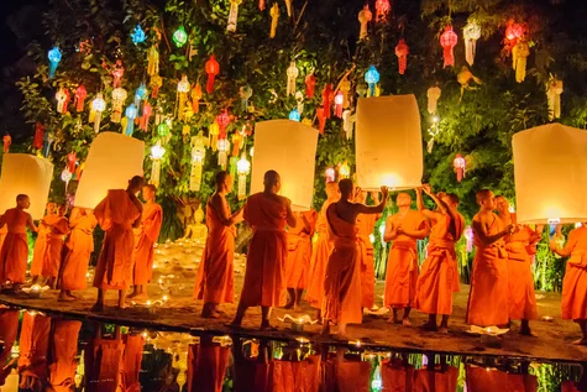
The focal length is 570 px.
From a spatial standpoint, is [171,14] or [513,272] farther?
[171,14]

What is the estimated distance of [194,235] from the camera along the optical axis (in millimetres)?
12738

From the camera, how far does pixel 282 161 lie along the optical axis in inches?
242

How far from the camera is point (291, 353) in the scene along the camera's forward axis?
188 inches

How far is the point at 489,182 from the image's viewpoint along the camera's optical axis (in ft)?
44.0

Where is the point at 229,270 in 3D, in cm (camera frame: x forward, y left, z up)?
(636, 72, -84)

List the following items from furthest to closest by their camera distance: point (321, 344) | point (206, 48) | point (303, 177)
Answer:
point (206, 48)
point (303, 177)
point (321, 344)

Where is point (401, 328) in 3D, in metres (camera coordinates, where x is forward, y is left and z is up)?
(6.46, -1.23, -1.51)

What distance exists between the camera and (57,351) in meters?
4.42

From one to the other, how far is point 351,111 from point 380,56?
4.47ft

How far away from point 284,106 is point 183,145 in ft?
7.88

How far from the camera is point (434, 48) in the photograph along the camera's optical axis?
10.3m

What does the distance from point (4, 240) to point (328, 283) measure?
578 cm

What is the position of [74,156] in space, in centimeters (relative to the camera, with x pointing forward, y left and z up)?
(1237, 478, 86)

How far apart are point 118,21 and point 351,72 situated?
5132 mm

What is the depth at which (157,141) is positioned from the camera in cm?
1130

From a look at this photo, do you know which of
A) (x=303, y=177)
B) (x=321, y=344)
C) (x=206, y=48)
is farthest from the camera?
(x=206, y=48)

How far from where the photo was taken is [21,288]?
879cm

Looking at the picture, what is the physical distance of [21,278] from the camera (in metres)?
8.54

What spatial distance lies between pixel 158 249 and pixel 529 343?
8.34 metres

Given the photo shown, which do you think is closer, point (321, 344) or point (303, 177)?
point (321, 344)

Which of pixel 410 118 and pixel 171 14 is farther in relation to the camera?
pixel 171 14

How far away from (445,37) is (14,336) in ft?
23.0
